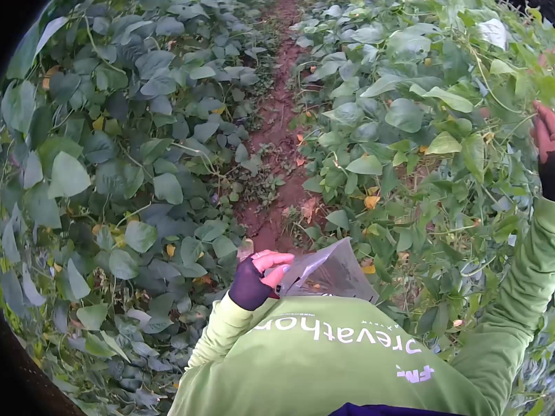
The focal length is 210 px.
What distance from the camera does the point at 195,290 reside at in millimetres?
979

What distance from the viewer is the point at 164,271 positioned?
29.33 inches

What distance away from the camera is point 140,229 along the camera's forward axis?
40.2 centimetres

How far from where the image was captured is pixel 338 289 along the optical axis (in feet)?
2.135

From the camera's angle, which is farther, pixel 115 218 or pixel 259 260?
pixel 115 218

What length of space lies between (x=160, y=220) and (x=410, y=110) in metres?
0.806

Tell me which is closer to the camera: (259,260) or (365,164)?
(259,260)

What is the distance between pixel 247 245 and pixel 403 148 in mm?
989

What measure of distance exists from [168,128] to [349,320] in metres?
0.933

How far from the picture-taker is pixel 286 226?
1.400 metres

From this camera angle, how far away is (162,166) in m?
0.687

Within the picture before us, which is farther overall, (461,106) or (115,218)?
(115,218)

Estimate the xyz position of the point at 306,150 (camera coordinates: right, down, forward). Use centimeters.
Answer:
(15.5, -32.2, 115.2)

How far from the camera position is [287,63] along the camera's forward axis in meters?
1.853

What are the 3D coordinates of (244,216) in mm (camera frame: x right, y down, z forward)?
(-221, 59, 1426)

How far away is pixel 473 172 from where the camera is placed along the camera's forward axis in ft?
0.838

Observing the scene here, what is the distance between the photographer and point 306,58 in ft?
4.232

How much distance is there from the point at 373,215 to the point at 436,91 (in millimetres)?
597

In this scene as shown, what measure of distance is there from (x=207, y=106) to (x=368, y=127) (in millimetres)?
822

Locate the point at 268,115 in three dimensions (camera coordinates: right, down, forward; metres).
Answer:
(-0.091, -0.759, 1.641)

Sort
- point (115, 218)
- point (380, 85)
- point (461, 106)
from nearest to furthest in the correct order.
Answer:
point (461, 106) → point (380, 85) → point (115, 218)

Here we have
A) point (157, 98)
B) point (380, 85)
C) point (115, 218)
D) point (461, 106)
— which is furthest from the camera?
point (115, 218)

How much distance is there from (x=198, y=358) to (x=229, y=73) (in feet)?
4.273
